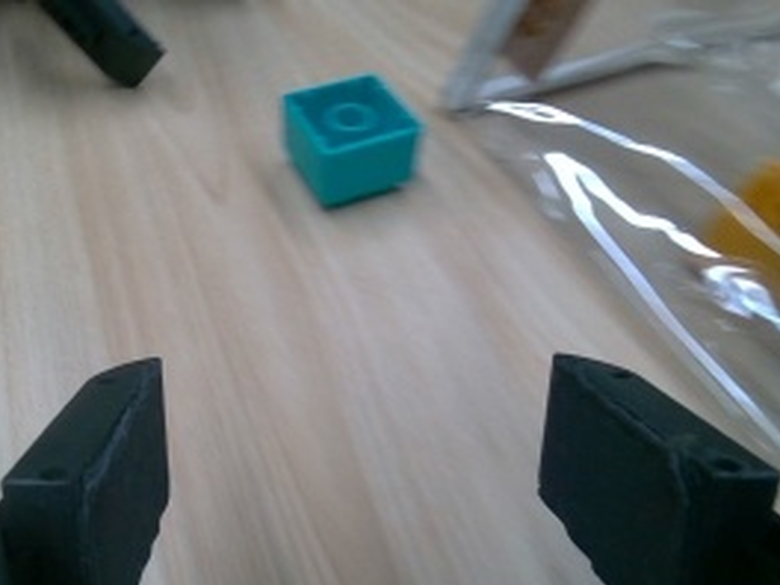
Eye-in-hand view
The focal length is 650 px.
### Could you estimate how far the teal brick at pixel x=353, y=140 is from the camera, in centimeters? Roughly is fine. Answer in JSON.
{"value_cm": 18}

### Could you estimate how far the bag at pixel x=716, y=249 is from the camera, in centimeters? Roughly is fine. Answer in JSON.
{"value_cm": 19}

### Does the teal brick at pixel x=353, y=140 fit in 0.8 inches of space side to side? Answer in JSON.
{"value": false}

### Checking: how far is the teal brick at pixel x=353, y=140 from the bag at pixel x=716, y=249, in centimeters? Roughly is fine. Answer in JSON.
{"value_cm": 11}

